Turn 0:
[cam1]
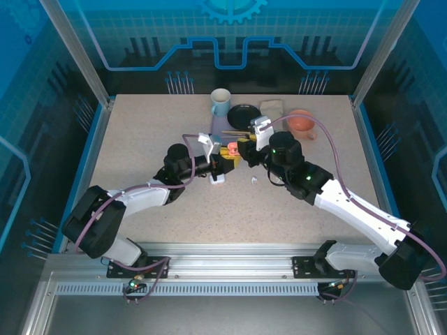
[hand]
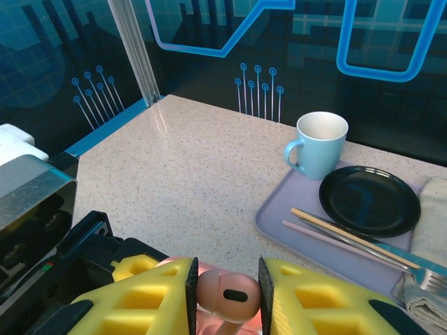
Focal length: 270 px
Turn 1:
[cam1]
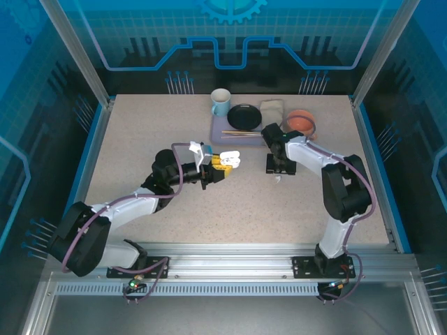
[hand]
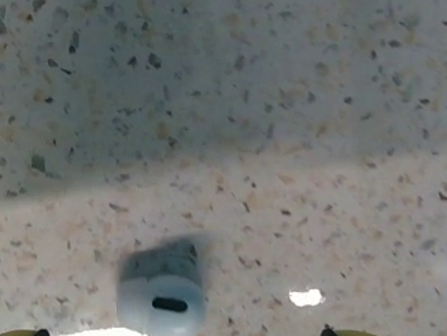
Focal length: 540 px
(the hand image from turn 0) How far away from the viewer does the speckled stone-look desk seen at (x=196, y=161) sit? 23.4 inches.
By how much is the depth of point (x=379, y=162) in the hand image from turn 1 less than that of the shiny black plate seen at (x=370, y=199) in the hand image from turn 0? 12.3 inches.
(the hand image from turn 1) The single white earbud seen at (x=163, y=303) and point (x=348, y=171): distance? 2.1 inches.
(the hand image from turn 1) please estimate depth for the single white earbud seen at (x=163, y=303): 4.7 inches.
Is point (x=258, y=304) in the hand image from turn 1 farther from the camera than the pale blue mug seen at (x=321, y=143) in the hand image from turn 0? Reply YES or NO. NO.
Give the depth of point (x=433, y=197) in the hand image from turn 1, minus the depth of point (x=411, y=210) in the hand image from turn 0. -11.0 inches.
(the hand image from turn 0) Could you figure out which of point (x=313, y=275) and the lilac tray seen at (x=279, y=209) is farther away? The lilac tray seen at (x=279, y=209).
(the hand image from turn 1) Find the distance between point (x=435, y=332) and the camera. 5.8 inches.
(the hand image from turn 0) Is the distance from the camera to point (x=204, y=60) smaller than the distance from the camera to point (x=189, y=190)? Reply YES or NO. NO.
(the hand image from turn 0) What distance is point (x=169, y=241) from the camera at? 17.9 inches.
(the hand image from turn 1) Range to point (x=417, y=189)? 5.4 inches.
